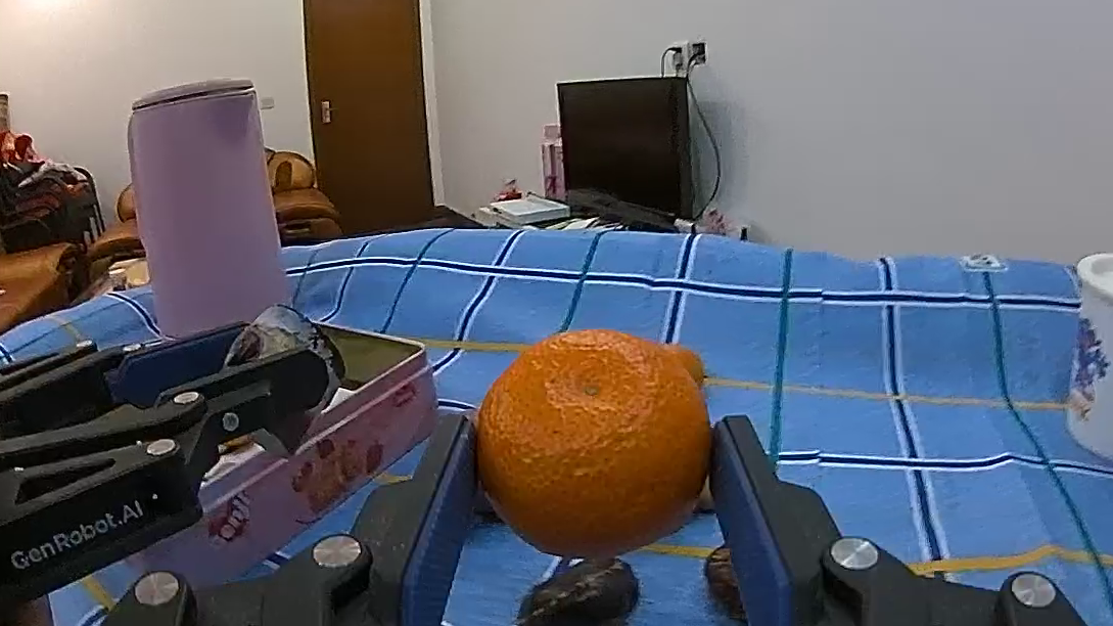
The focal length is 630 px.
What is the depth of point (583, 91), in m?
2.296
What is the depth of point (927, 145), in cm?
127.4
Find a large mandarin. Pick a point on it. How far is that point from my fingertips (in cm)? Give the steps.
Where the fingertips would meet: at (593, 442), depth ~ 12.9 cm
Large mandarin: at (594, 440), depth ~ 10.4 cm
Forward = object depth - fingertip depth = 10.4 - 12.9 = -2.5 cm
Right of the fingertips ~ 0.0 cm
Down from the fingertips ~ -0.7 cm
Distance = sqrt(forward**2 + right**2 + down**2) = sqrt((-2.5)**2 + 0.0**2 + (-0.7)**2) = 2.6 cm
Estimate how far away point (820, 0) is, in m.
1.449
